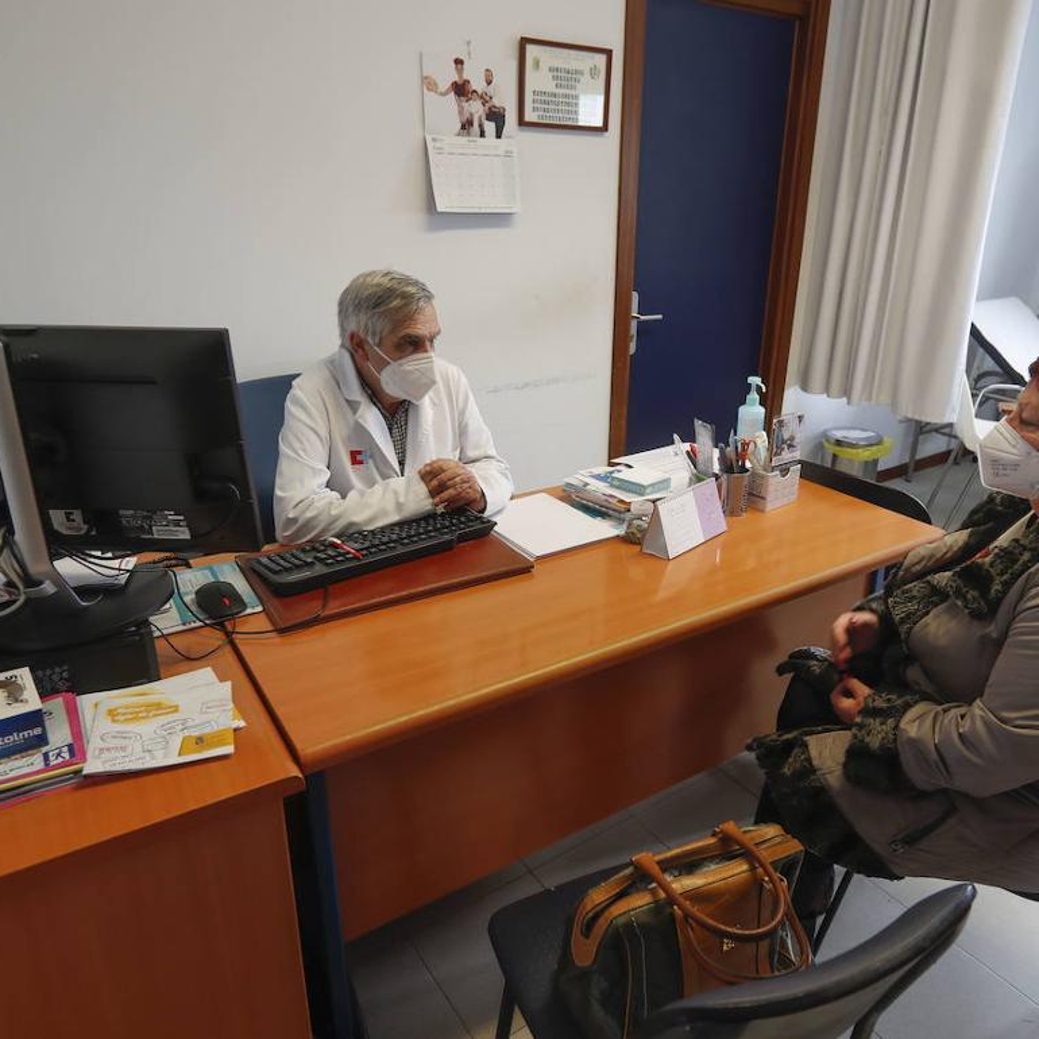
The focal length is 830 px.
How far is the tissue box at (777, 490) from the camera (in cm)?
199.7
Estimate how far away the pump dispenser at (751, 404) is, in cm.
207.2
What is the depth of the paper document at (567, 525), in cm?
180.9
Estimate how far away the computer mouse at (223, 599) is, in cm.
139.7
